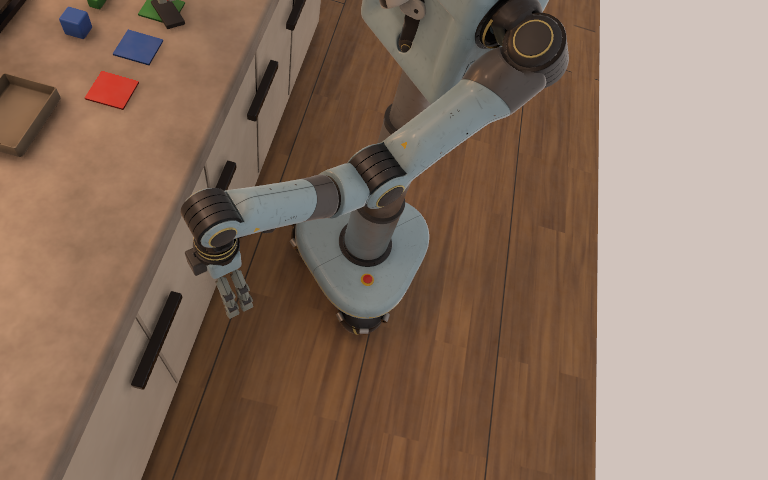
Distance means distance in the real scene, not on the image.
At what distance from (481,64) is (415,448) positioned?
1481mm

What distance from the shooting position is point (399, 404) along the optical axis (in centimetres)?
203.5

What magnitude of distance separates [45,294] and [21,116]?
440 millimetres

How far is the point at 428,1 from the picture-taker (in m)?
1.019

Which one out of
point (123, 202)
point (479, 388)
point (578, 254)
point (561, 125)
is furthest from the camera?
point (561, 125)

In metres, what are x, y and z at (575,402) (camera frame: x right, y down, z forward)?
(0.752, 0.638, 2.166)

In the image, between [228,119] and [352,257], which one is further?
[352,257]

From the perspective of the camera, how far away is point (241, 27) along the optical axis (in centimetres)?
148.3

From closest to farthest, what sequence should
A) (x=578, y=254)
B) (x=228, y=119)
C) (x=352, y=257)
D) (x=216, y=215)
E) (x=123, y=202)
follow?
(x=216, y=215), (x=123, y=202), (x=228, y=119), (x=352, y=257), (x=578, y=254)

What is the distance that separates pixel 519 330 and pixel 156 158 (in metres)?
1.576

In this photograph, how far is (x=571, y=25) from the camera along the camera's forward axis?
3.231 meters

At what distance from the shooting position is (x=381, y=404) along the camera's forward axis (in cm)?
202.3

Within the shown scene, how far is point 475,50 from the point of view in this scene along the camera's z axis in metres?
0.995

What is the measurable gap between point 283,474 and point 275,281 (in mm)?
704

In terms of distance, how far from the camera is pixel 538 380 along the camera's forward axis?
217.9cm

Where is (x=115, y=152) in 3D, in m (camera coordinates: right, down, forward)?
(-0.604, -0.197, 1.240)

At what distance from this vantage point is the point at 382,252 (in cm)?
196.5

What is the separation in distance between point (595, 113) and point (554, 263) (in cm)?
98.6

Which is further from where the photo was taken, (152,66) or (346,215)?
(346,215)

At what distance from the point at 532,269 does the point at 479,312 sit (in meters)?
0.339

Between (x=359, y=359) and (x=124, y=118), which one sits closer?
(x=124, y=118)

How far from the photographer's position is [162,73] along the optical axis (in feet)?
4.477

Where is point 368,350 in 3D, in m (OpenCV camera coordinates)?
(-0.059, 0.422, 2.107)
